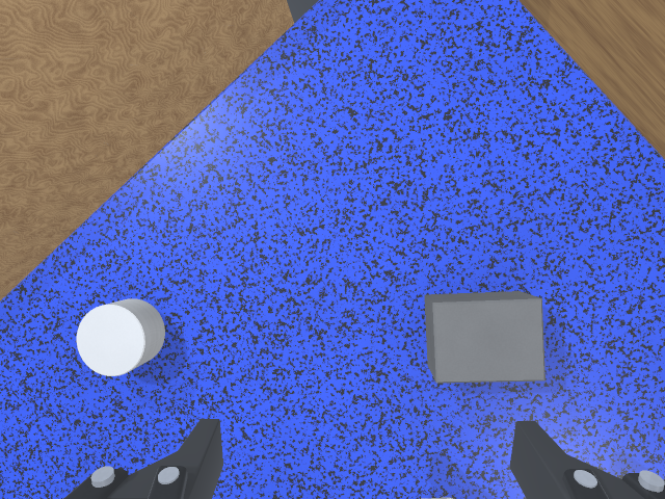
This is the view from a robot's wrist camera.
whether the block at pixel (x=484, y=337) is farther from the viewer than pixel (x=250, y=439)
Answer: no
Looking at this photo, is pixel (x=140, y=25) or the cylinder at pixel (x=120, y=336) farther from where the picture was taken?
Answer: pixel (x=140, y=25)
What's the depth of pixel (x=334, y=290) in this frame in mm? Number only.
Answer: 223
i need the depth for pixel (x=110, y=312)
Answer in mm. Number only.
Answer: 211
